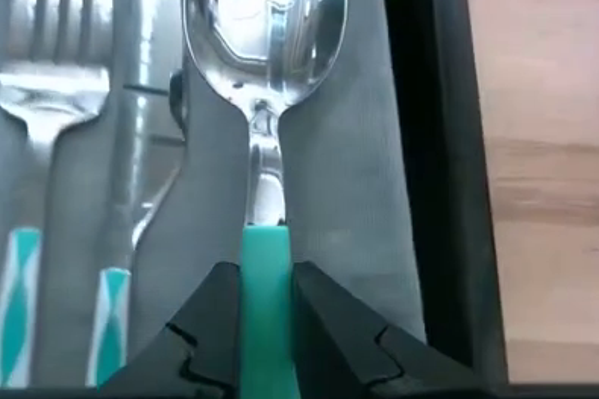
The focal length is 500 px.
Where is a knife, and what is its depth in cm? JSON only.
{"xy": [147, 153], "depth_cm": 13.1}
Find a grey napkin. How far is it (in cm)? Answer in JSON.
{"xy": [340, 131], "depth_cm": 13.1}
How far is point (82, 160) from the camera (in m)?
0.129
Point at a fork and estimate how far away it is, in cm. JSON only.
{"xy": [53, 76], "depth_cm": 13.3}
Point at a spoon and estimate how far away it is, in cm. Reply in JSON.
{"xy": [266, 5], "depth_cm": 12.5}
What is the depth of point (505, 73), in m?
0.151
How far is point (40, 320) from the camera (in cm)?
12.0
